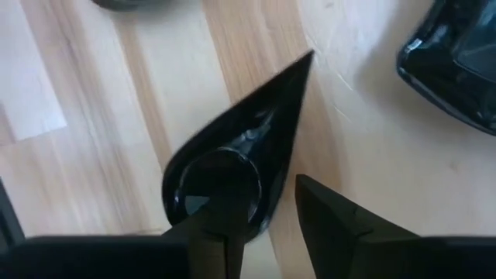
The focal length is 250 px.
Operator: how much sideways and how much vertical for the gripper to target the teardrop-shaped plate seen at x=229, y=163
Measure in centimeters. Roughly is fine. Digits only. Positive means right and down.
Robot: [-2, -1]
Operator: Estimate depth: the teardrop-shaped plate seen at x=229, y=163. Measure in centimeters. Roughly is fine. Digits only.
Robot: 10
